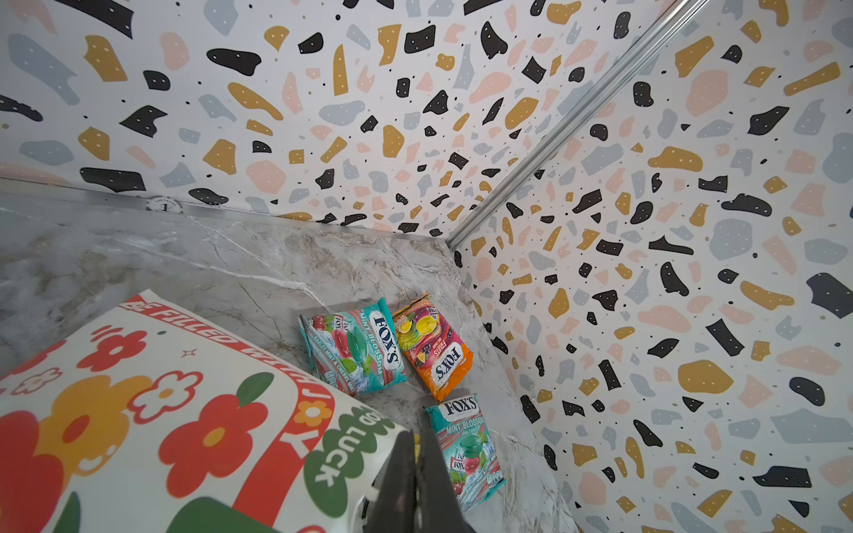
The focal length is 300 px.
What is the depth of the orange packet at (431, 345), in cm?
51.6
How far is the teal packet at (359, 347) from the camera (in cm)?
47.2
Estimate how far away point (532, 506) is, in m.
0.534
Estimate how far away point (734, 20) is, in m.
0.460
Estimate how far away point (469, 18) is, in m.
0.392
